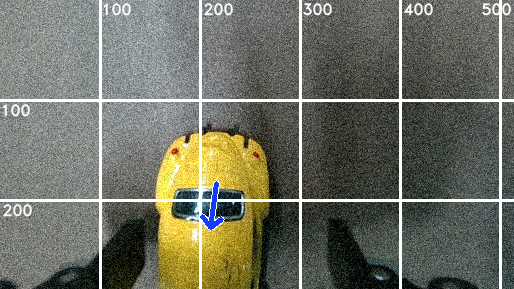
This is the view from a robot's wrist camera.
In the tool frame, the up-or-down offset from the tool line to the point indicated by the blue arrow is 2 centimetres up.
